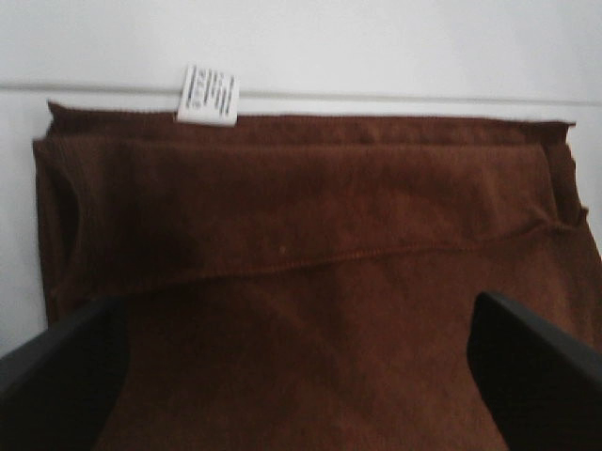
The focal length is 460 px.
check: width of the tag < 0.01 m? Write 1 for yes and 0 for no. 0
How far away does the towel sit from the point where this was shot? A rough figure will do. Approx. 0.22 m.
